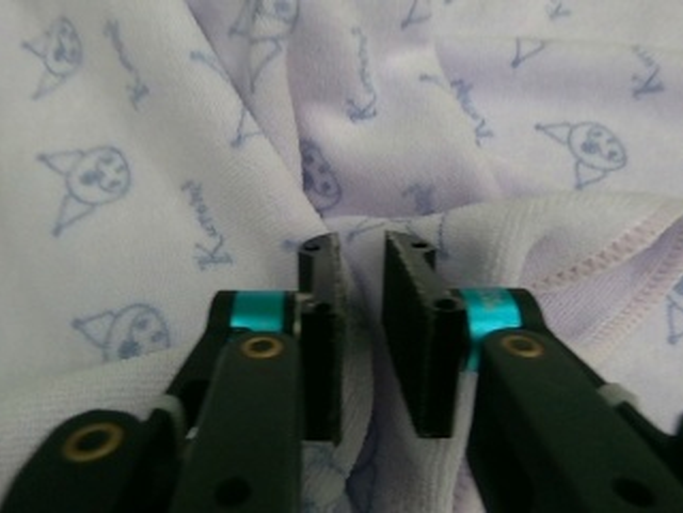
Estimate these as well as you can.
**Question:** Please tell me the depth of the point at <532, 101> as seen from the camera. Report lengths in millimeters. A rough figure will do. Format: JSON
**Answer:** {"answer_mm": 167}

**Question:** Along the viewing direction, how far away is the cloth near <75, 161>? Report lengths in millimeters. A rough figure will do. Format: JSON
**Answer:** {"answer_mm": 135}

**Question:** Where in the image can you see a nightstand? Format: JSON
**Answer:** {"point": null}

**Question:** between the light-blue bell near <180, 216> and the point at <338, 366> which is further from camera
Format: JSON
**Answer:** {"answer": null}

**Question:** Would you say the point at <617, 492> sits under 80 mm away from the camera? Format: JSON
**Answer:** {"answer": true}

